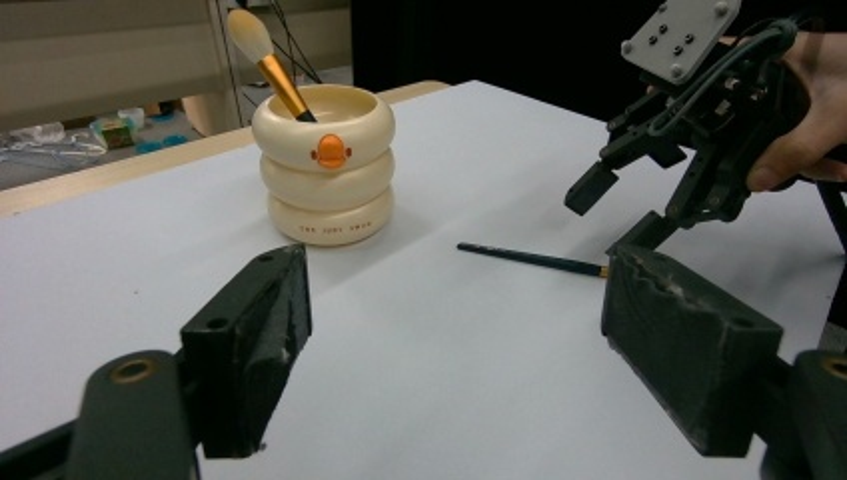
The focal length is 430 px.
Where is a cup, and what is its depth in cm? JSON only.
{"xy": [328, 159], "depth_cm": 28.3}
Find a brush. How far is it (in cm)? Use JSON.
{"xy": [248, 33], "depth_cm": 30.5}
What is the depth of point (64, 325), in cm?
26.3
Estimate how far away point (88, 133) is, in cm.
203.9
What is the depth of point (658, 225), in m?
0.264
